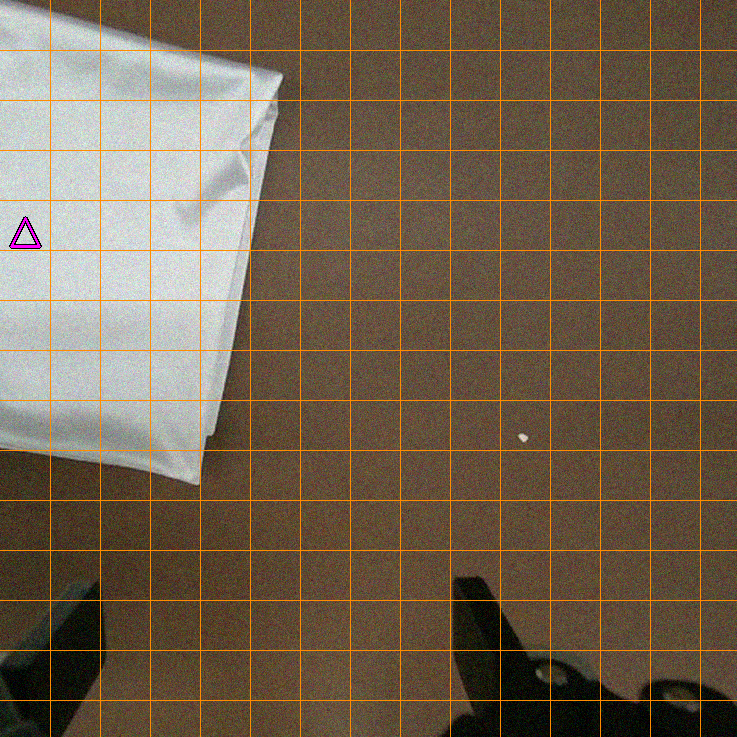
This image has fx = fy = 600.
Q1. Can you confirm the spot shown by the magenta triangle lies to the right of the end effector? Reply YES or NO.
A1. NO

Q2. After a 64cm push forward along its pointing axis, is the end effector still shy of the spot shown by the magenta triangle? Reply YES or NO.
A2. NO

